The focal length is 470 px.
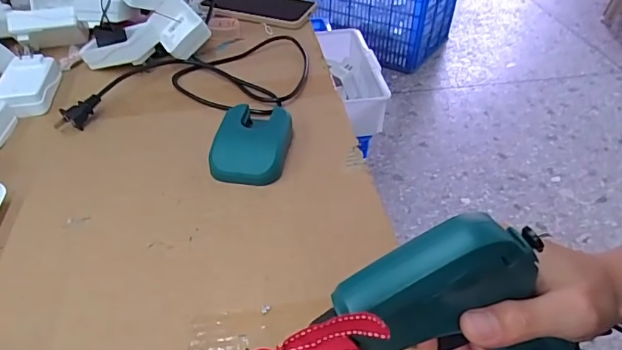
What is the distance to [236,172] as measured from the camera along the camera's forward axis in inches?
16.10

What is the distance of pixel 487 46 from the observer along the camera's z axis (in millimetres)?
2253

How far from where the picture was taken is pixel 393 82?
197.2 centimetres

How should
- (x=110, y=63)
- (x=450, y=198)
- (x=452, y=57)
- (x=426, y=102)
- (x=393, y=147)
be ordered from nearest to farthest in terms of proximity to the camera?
(x=110, y=63) → (x=450, y=198) → (x=393, y=147) → (x=426, y=102) → (x=452, y=57)

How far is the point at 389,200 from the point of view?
145.1 centimetres

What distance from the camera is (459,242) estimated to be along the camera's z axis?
0.219 metres

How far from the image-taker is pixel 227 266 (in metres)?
0.349

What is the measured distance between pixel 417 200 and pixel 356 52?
557mm

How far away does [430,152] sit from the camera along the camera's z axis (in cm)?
163.5

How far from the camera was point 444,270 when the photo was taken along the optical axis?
0.215 metres

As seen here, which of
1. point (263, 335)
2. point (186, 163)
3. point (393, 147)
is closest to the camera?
point (263, 335)

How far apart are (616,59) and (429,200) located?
50.03 inches

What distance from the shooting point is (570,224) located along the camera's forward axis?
1.418m

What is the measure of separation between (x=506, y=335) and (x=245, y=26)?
52.8 centimetres

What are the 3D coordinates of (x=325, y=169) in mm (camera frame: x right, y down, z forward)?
(12, -5, 431)

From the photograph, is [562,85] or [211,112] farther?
[562,85]

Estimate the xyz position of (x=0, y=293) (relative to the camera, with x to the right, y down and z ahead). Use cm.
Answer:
(-22.4, 8.6, 32.4)

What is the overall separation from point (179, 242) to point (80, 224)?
0.089 m

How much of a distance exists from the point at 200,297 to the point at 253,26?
1.398 feet

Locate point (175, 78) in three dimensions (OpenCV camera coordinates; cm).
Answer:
(-16.0, -11.4, 54.4)

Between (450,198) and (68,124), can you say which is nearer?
(68,124)

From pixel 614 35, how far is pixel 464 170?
1.328 m

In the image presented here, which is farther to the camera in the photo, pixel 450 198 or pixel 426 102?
pixel 426 102
